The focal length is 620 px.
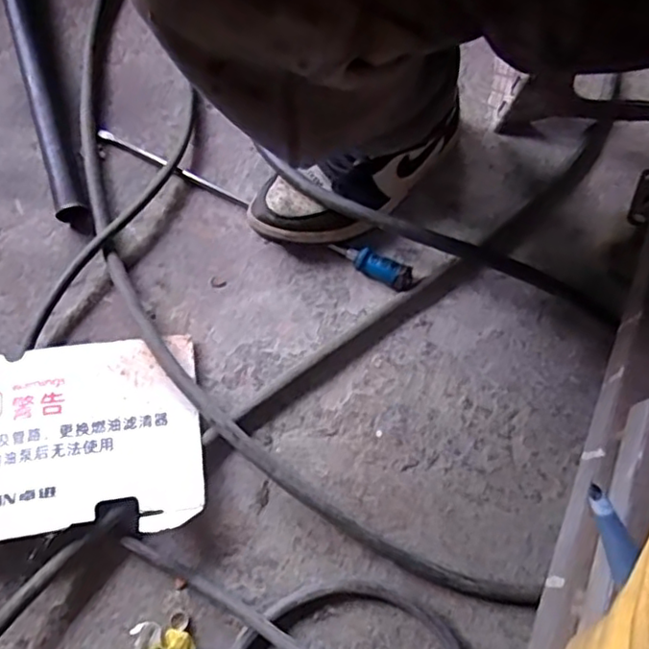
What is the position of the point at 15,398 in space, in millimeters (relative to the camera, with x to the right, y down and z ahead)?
(-302, 73, 612)

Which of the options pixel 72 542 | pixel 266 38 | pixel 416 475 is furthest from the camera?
pixel 416 475

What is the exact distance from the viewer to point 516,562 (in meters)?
0.61

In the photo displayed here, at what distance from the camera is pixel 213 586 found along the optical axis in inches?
23.02

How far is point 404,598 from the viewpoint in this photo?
1.905 ft

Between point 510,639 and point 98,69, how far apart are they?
76.7 centimetres

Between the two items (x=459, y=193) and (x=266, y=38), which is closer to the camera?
(x=266, y=38)

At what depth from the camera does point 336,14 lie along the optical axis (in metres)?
0.31

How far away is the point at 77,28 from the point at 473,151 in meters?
0.51

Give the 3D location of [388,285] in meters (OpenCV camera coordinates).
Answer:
(0.068, -0.042, 0.667)

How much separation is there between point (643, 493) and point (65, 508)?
0.48m

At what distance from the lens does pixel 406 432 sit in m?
0.64

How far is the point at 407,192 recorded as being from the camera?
2.312 ft

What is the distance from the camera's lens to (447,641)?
56.8cm

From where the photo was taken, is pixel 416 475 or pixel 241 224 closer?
pixel 416 475

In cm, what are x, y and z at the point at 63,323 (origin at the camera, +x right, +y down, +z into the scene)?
(-27.7, -0.2, 66.2)

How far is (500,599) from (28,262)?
23.54 inches

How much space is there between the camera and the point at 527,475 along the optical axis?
0.63m

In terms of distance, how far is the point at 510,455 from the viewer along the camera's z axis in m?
0.64

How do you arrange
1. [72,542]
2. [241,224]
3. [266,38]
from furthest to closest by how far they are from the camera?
[241,224], [72,542], [266,38]

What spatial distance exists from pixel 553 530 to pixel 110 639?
434 mm

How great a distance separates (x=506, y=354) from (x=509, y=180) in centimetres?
21.2
